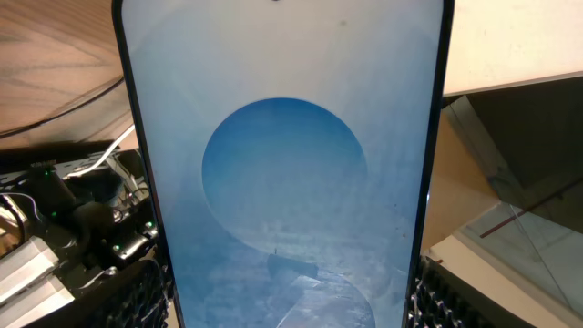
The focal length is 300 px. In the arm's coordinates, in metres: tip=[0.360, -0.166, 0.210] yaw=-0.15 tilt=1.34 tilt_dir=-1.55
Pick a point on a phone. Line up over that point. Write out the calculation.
Phone: pixel (286, 87)
Where the gripper would land: (290, 268)
Gap right in the picture ≈ 0.033 m
Gap up in the picture ≈ 0.012 m
Picture right, in the arm's axes = (cos(yaw), sin(yaw)) = (cos(-0.15), sin(-0.15)) = (0.989, -0.149)
Picture up, in the arm's axes = (-sin(yaw), cos(yaw)) = (0.149, 0.989)
Move = gap right * picture right + gap up * picture up = 0.033 * (0.989, -0.149) + 0.012 * (0.149, 0.989) = (0.034, 0.007) m
Goal = tip + move = (0.360, -0.166) + (0.034, 0.007) = (0.394, -0.159) m
Distance to move = sqrt(0.034^2 + 0.007^2) = 0.035 m
Already lined up (within 0.02 m)? 0.035 >= 0.02, so no
